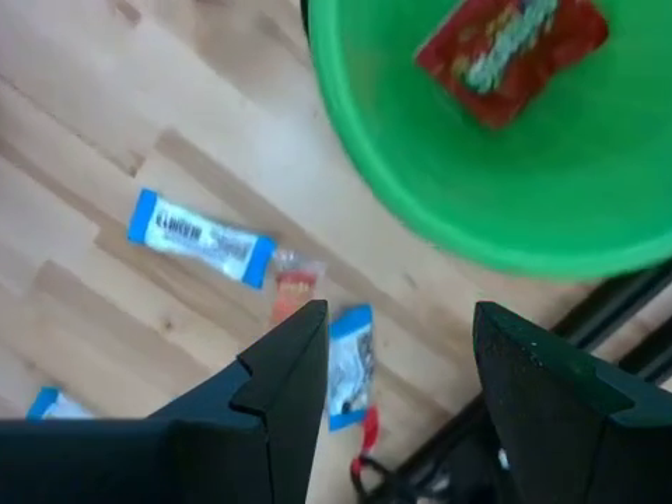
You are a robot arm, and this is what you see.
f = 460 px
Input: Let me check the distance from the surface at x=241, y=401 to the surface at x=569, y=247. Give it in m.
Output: 0.138
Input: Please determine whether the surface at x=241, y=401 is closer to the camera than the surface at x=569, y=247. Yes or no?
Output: Yes
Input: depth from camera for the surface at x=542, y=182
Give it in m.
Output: 0.215
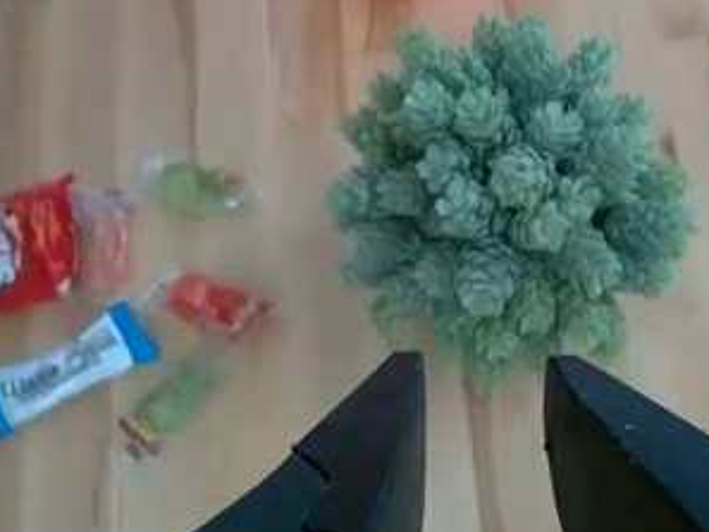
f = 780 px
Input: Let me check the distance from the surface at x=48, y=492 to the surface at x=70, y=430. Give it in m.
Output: 0.031
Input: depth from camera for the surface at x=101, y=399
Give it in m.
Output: 0.408
